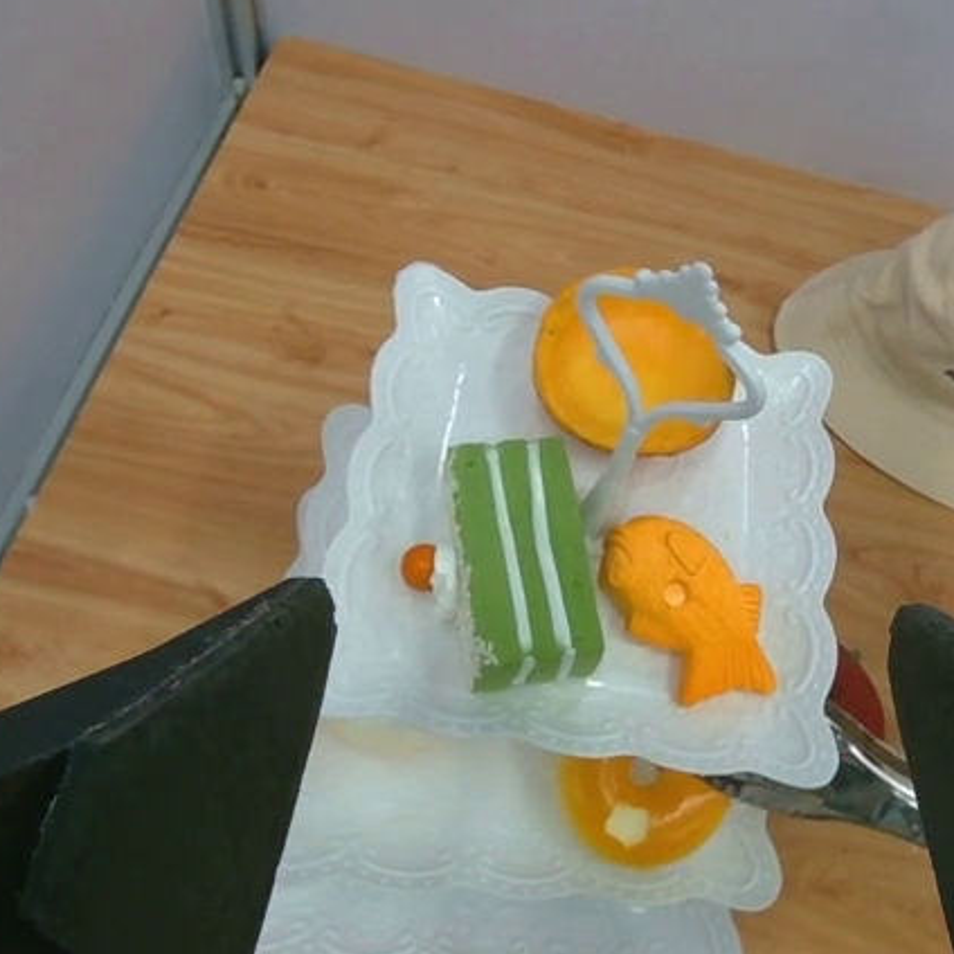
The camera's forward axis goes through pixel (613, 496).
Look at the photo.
**from the fingertips to the cake slice, what's the x, y, z offset in mm? axes are x right, y down, z forward.**
(-22, 2, 104)

**If the camera's axes are x right, y down, z forward, what are the coordinates of the round pastry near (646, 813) relative to the camera, in mm?**
(12, 114, 349)

